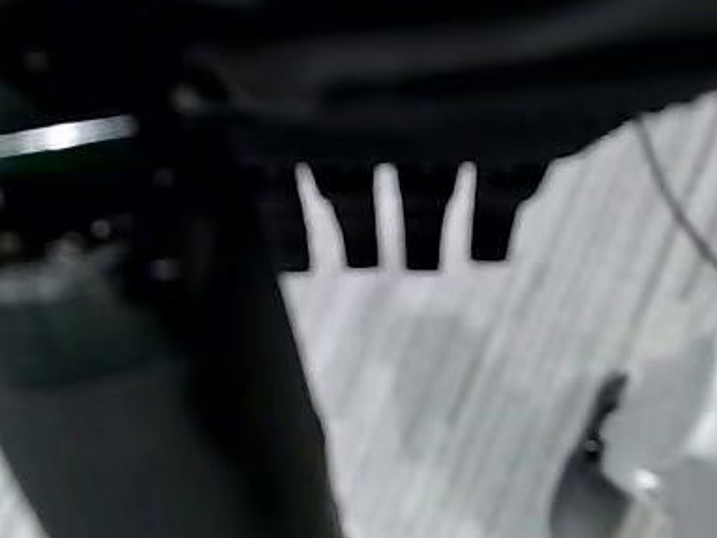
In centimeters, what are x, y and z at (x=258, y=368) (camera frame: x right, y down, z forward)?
(-1.1, 1.1, 6.3)

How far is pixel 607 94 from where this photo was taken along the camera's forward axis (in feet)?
0.200

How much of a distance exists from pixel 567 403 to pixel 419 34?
0.591 m

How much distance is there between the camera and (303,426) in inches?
2.78

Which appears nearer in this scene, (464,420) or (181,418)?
(181,418)

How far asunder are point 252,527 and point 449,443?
22.67 inches

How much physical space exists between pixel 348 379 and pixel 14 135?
61.7 cm

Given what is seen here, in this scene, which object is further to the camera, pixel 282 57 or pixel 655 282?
pixel 655 282

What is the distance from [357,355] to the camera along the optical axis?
656 mm

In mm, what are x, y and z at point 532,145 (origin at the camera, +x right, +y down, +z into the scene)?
(22, -16, 70)

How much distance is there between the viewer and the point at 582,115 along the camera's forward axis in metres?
0.065

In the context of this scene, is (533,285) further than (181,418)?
Yes

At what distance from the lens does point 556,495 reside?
0.541 metres

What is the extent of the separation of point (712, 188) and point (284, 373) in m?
0.668

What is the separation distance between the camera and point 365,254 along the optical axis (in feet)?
0.486

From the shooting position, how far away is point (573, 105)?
63 mm

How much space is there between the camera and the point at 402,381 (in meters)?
0.634

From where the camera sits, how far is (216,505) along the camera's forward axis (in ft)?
0.209

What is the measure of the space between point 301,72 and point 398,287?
23.47 inches

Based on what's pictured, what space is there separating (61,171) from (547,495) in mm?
612

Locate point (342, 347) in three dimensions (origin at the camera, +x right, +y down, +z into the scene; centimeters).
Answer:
(-1.8, 9.2, 66.3)
